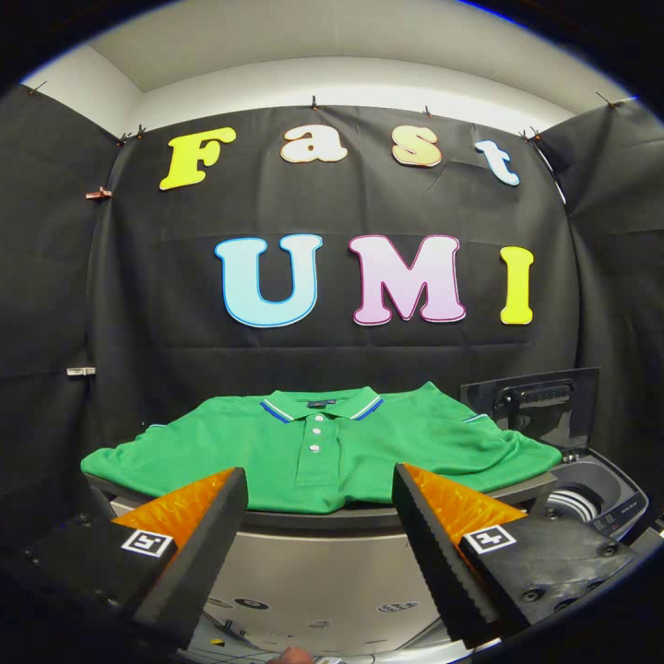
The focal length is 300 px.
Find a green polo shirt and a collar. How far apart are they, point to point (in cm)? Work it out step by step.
Green polo shirt: at (316, 444), depth ≈ 27.7 cm
Collar: at (357, 402), depth ≈ 38.3 cm
Gap in the image plane ≈ 5.6 cm
Depth gap = 38.3 − 27.7 = 10.6 cm
Total distance = √(gap in the image plane² + depth gap²) = √(5.6² + 10.6²) = 12.0 cm
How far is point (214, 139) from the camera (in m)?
0.81
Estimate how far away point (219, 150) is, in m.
0.82
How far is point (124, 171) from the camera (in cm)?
79.6
